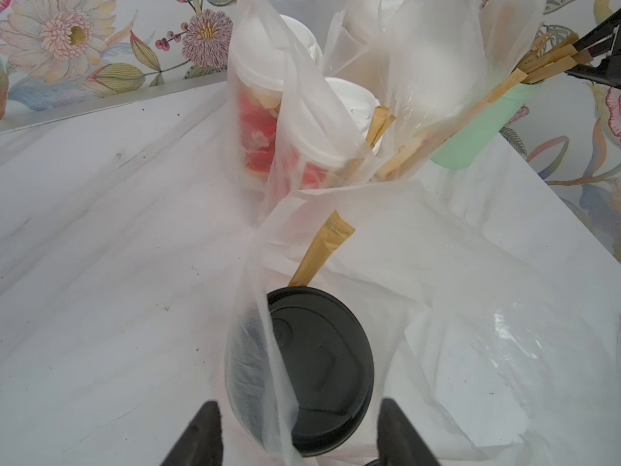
(1) I need the approach-axis distance from the fingertips to the lid located at [321, 338]. I need it in inches. Round it.
Solution: 4 in
(2) Should the TCP slide left or right to align with the lid located at [321, 338]?
Solution: right
